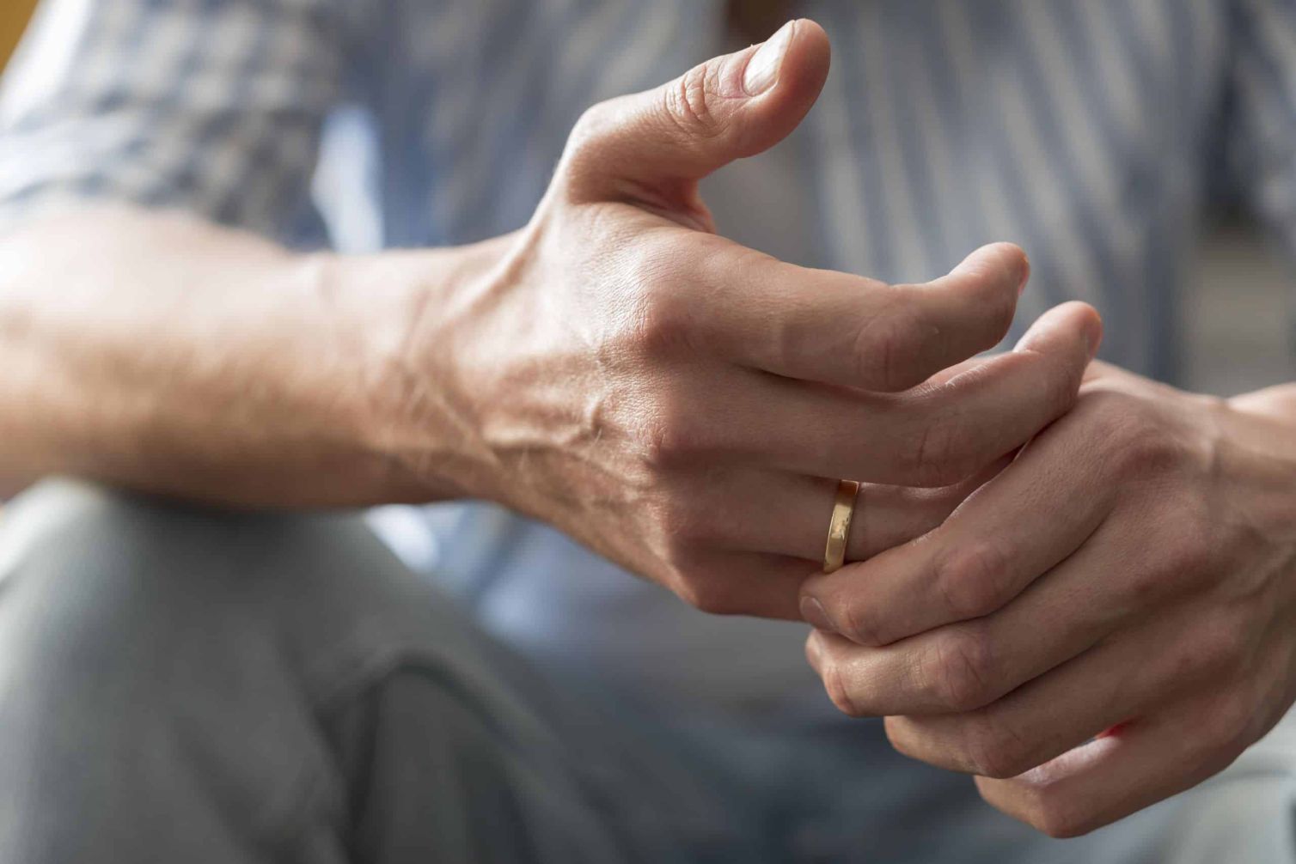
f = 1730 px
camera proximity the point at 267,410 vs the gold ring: the gold ring
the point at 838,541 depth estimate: 37 cm
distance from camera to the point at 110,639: 41 cm
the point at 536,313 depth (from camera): 39 cm
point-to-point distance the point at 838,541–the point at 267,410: 16 cm
